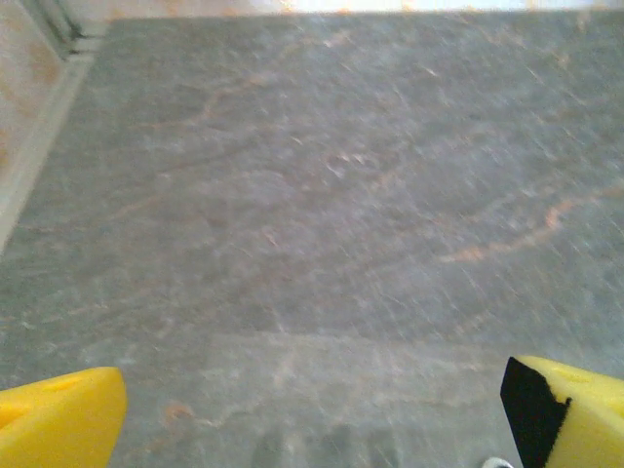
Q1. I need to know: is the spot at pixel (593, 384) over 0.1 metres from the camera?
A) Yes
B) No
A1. B

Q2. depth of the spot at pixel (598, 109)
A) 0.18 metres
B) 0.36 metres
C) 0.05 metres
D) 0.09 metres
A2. B

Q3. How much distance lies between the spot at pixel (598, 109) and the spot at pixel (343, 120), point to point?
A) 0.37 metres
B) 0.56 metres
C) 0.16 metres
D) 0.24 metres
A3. D

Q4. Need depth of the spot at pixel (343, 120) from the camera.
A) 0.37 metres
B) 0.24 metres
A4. A

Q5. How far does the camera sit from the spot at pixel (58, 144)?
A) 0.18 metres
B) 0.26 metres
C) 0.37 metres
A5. C

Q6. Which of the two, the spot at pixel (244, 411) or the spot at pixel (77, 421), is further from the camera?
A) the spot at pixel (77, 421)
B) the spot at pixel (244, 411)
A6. B

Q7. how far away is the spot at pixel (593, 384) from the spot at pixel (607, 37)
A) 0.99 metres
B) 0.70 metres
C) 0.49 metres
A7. C

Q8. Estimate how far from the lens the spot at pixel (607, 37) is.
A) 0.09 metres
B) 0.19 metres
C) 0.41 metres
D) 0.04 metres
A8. C

